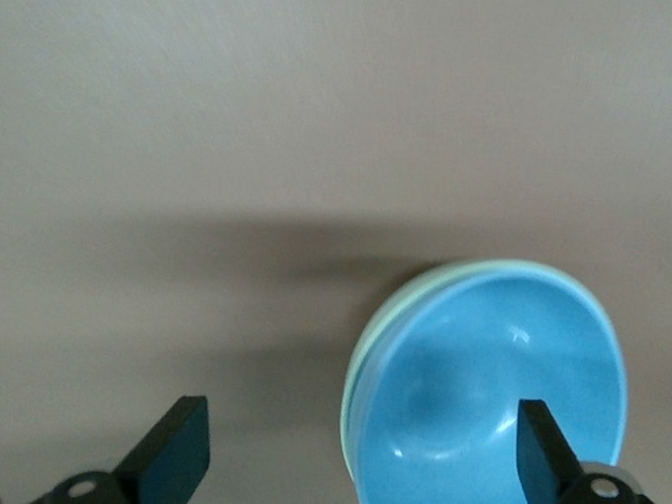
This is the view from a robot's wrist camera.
<question>Quick one: fingertip distance to the blue bowl at [479, 335]? No need to be exact.</question>
<answer>Close to 10cm.</answer>
